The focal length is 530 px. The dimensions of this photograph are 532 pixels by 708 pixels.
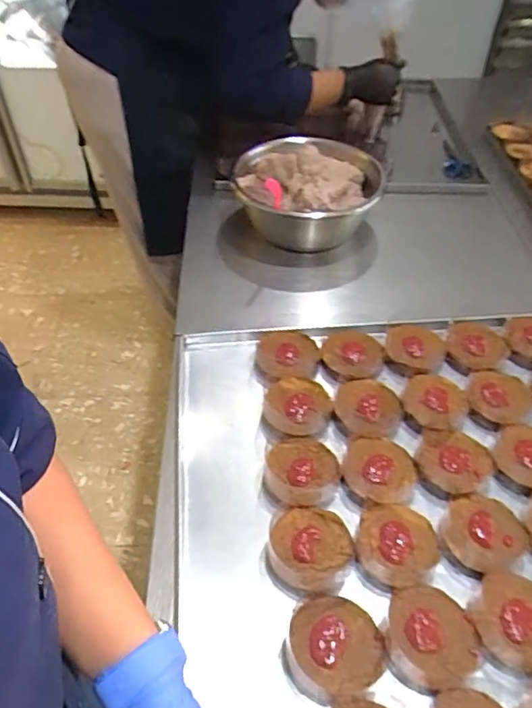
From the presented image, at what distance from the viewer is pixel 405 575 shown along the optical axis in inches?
22.74

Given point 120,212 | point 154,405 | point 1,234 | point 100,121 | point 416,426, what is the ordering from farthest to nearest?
point 1,234
point 154,405
point 120,212
point 100,121
point 416,426

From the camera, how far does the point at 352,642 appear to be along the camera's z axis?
538 millimetres

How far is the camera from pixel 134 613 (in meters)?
0.39

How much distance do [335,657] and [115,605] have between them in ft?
0.83

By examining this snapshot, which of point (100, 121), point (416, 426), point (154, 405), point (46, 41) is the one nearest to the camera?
point (416, 426)

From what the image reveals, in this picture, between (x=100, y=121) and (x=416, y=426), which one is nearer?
(x=416, y=426)

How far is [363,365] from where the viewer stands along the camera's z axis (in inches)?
30.66

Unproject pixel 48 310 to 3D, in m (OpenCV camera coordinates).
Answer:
(-0.766, -0.153, 1.864)

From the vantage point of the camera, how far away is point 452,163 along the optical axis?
118.5 cm

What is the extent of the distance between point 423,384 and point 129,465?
1003 millimetres

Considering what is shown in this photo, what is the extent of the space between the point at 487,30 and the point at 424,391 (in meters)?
2.16

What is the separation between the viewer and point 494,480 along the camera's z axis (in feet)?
2.16

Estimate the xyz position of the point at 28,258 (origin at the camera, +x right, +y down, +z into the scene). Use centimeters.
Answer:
(-92.0, -36.9, 204.7)

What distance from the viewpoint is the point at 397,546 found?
597mm

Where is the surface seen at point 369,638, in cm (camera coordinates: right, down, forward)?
(10.6, 29.2, 54.3)

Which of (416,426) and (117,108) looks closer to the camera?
(416,426)

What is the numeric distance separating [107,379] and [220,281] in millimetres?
849

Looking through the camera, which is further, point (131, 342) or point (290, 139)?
point (131, 342)

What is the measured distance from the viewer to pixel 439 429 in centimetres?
71.1

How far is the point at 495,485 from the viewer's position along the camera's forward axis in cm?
65.7

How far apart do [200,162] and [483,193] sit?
612 millimetres

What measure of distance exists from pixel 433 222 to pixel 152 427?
0.95m
